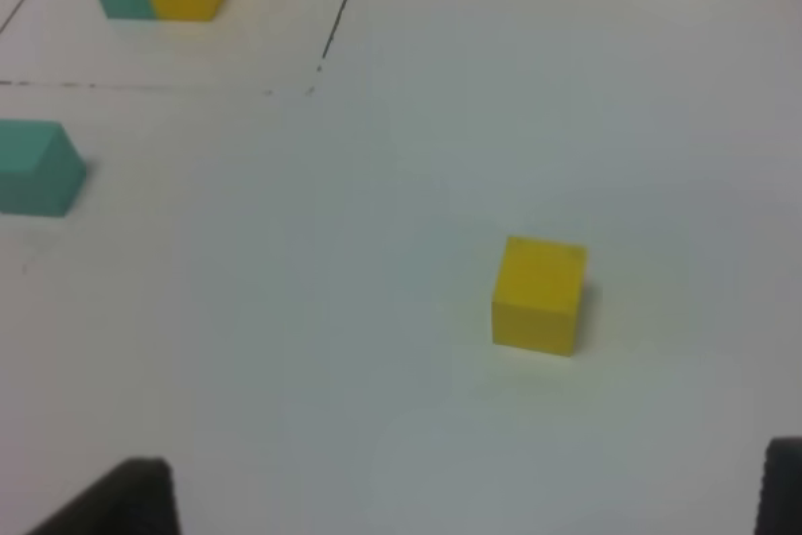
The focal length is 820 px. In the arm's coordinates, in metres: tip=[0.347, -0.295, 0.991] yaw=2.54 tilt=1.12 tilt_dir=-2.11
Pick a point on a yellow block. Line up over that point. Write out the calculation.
Yellow block: pixel (538, 295)
Spot straight below the gripper: below the image
Offset right in the image ≈ 0.034 m
Offset up in the image ≈ 0.192 m
Image right, in the arm's axes = (cos(yaw), sin(yaw)) = (cos(2.54), sin(2.54)) = (-0.824, 0.566)
Image up, in the arm's axes = (-sin(yaw), cos(yaw)) = (-0.566, -0.824)
Move = offset right * image right + offset up * image up = 0.034 * (-0.824, 0.566) + 0.192 * (-0.566, -0.824) = (-0.137, -0.139) m
Target = tip + move = (0.347, -0.295) + (-0.137, -0.139) = (0.210, -0.434) m
Distance to move = sqrt((-0.137)^2 + (-0.139)^2) = 0.195 m
Already lined up (within 0.02 m)? 0.195 >= 0.02, so no
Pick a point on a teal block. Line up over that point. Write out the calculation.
Teal block: pixel (39, 167)
Spot straight below the gripper: below the image
Offset right in the image ≈ -0.234 m
Offset up in the image ≈ 0.299 m
Image right, in the arm's axes = (cos(yaw), sin(yaw)) = (cos(2.54), sin(2.54)) = (-0.824, 0.566)
Image up, in the arm's axes = (-sin(yaw), cos(yaw)) = (-0.566, -0.824)
Move = offset right * image right + offset up * image up = -0.234 * (-0.824, 0.566) + 0.299 * (-0.566, -0.824) = (0.024, -0.379) m
Target = tip + move = (0.347, -0.295) + (0.024, -0.379) = (0.371, -0.674) m
Distance to move = sqrt(0.024^2 + (-0.379)^2) = 0.380 m
Already lined up (within 0.02 m)? 0.380 >= 0.02, so no
